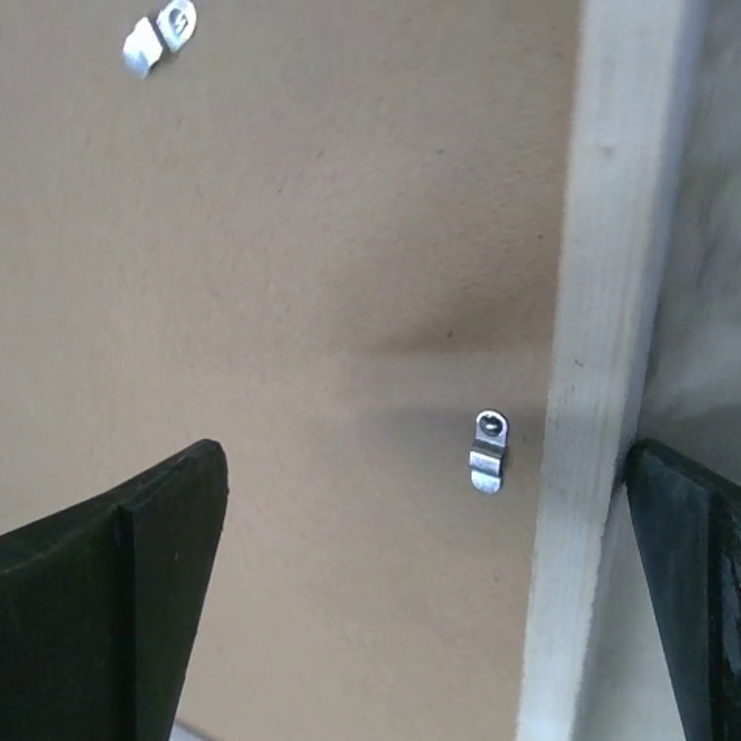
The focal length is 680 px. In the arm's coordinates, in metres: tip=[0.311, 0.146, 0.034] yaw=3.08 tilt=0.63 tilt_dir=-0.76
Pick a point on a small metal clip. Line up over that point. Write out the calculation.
Small metal clip: pixel (491, 424)
Going straight down, the gripper lands at: (462, 417)
Gap right in the picture ≈ 0.008 m
Gap up in the picture ≈ 0.000 m
Picture right, in the arm's axes = (cos(yaw), sin(yaw)) = (cos(3.08), sin(3.08)) = (-0.998, 0.062)
Picture up, in the arm's axes = (-sin(yaw), cos(yaw)) = (-0.062, -0.998)
Move = gap right × picture right + gap up × picture up = 0.008 × (-0.998, 0.062) + 0.000 × (-0.062, -0.998) = (-0.008, 0.000) m
Target = tip + move = (0.311, 0.146) + (-0.008, 0.000) = (0.303, 0.146) m
Length of the move = √((-0.008)² + 0.000²) = 0.008 m
Lined up before moving (within 0.02 m)? 0.008 < 0.02, so yes
